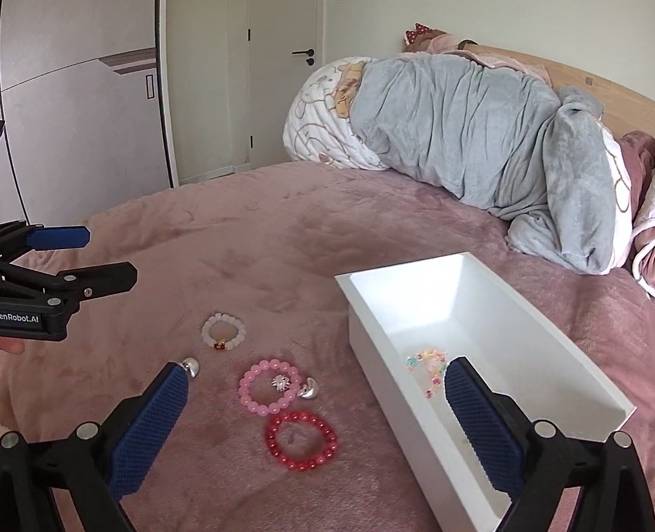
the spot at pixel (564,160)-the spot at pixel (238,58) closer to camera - The spot at pixel (564,160)
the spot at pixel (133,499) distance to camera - 7.7 in
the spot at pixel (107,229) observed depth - 21.2 in
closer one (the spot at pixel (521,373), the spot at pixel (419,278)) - The spot at pixel (521,373)
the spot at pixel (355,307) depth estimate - 12.1 in
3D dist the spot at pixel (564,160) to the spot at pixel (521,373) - 19.3 in
